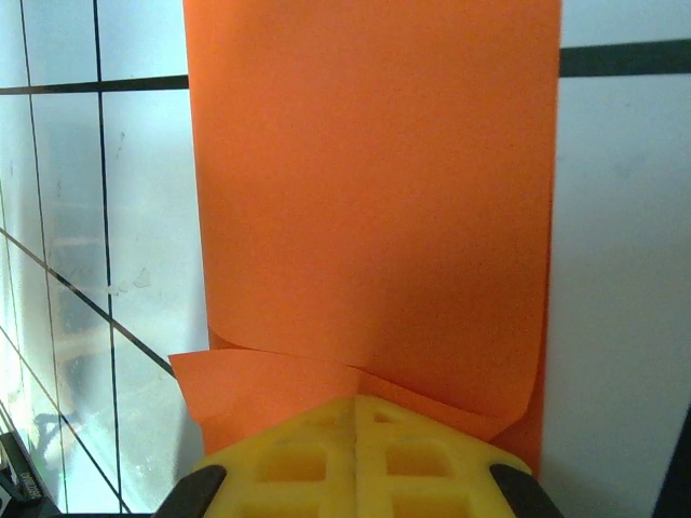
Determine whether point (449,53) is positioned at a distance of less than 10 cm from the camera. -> Yes
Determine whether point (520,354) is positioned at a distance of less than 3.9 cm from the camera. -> No
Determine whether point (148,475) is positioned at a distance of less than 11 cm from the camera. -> No
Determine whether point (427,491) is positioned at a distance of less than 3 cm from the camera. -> No
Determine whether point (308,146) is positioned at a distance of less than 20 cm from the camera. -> Yes
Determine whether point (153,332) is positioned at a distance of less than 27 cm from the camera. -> Yes
